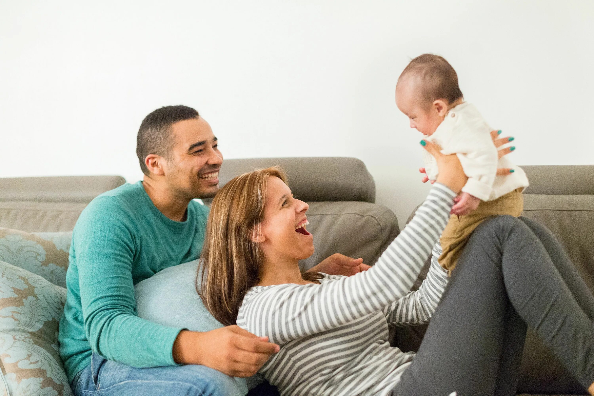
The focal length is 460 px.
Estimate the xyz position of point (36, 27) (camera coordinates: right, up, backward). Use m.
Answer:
(-1.30, 0.85, -2.31)

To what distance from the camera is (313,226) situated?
171 cm

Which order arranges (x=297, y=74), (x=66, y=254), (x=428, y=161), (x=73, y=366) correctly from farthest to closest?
(x=297, y=74) → (x=66, y=254) → (x=73, y=366) → (x=428, y=161)

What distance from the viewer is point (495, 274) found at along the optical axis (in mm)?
903

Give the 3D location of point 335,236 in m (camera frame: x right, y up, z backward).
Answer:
(0.14, -0.14, -1.65)

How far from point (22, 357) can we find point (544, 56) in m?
1.89

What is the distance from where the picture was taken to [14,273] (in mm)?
1300

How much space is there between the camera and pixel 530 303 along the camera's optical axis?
2.85 feet

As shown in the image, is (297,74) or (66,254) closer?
(66,254)

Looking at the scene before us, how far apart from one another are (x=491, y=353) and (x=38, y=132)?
2338 millimetres

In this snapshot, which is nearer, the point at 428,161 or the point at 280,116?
the point at 428,161

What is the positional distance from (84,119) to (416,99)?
5.93 ft

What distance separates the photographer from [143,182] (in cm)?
158

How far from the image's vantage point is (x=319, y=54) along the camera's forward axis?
1913mm

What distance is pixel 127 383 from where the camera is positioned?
1074mm

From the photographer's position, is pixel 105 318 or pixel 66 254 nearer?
pixel 105 318

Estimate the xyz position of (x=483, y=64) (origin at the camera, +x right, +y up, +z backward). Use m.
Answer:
(0.69, 0.49, -1.71)

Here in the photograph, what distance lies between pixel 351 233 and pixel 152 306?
2.43 feet

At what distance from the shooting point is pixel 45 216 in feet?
6.47

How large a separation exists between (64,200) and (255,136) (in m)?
0.90

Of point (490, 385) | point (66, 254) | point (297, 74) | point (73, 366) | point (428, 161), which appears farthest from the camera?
point (297, 74)

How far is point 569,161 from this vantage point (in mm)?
1691

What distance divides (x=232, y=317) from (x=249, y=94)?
1.13 metres
